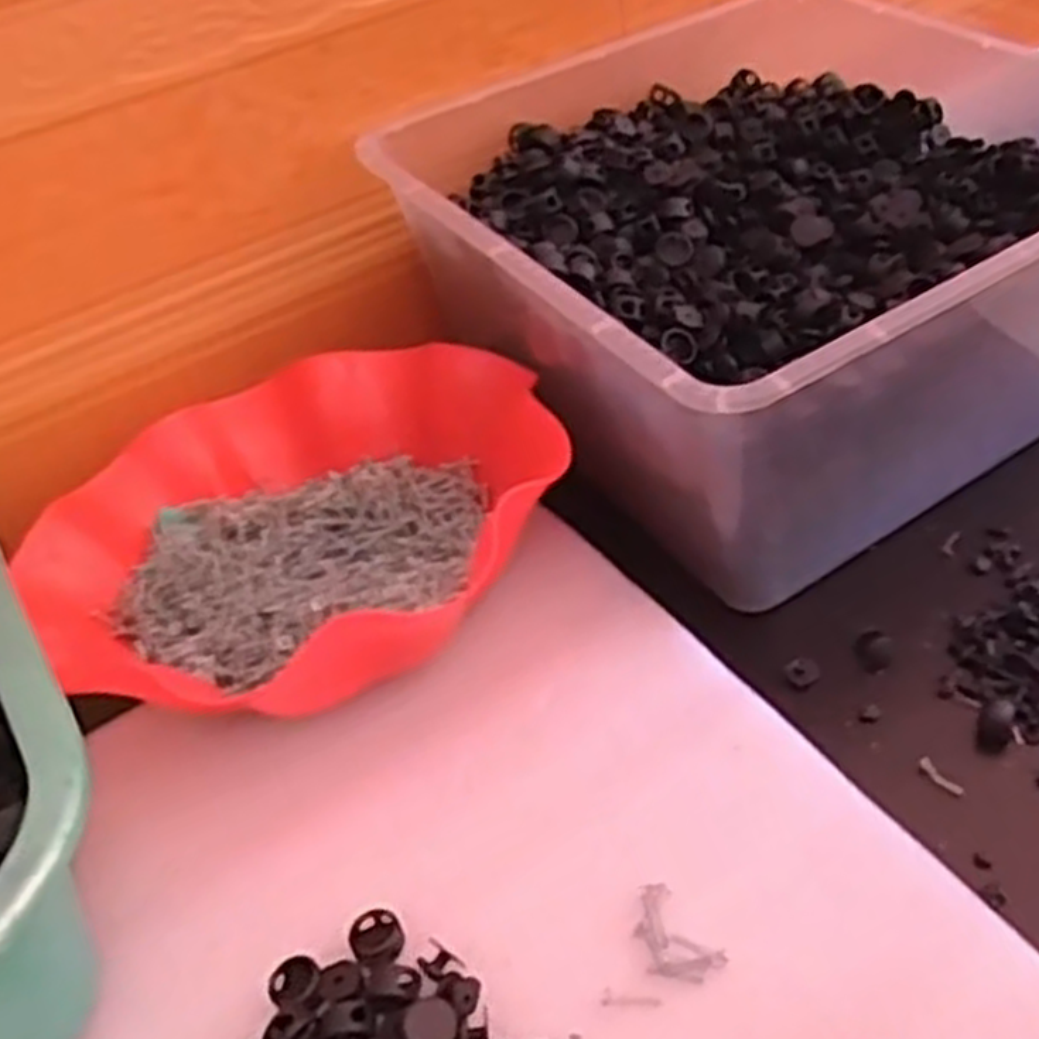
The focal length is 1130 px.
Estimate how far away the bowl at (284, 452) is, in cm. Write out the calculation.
Endpoints: (46, 661), (551, 412)
Real span ≈ 24.1 cm
Apparent span = √((551 − 46)² + (661 − 412)²) = 563 px
Distance = focal length × real span ÷ apparent span = 1130 × 24.1 ÷ 563 = 48.4 cm
